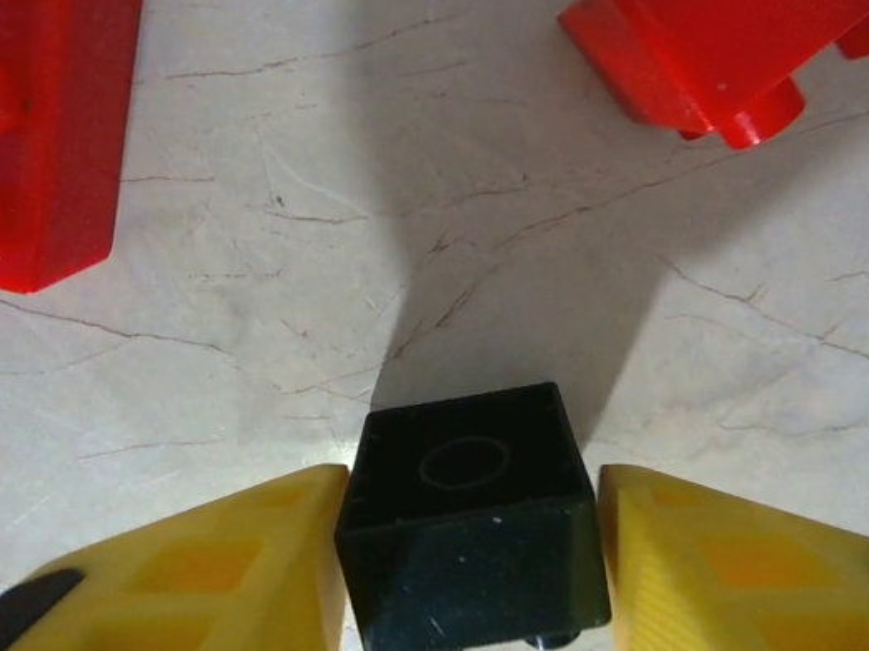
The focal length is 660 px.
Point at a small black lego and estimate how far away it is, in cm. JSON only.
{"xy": [470, 533], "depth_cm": 7.7}
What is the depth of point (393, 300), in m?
0.10
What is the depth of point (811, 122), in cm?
9.7
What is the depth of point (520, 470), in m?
0.09
